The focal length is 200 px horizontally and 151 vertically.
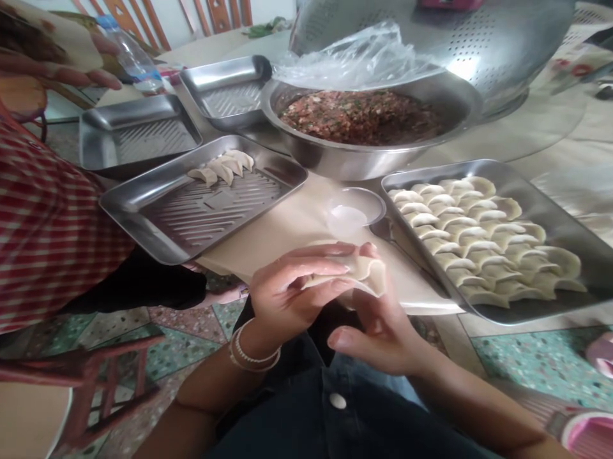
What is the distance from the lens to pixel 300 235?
0.960 ft

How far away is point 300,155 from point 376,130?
131 mm

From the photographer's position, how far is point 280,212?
308 millimetres

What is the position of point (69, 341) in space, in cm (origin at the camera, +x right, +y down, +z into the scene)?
(-110.4, 69.2, 86.4)

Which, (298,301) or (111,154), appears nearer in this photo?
(298,301)

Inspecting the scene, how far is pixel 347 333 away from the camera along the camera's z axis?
0.432 ft

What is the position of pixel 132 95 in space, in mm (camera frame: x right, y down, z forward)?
(-384, -392, 411)

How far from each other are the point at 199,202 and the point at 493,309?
430 millimetres

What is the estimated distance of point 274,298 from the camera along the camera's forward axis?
14.5 cm

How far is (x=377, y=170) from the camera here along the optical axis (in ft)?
1.028

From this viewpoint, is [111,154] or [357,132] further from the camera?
[111,154]

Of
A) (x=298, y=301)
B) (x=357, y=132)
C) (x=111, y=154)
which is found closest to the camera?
(x=298, y=301)

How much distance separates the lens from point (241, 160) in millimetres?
344

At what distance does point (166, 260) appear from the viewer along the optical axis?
0.730 feet

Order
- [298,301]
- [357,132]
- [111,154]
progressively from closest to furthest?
[298,301] → [357,132] → [111,154]

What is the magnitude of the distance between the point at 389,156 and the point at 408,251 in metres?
0.176

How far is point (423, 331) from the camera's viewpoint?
936 mm

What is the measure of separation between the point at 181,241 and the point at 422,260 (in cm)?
33.2

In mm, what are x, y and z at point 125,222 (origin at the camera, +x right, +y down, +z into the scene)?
(-246, -13, 256)

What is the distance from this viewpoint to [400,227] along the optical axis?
0.291 meters

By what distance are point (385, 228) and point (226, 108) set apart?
0.442 metres

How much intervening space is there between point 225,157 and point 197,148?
1.79 inches
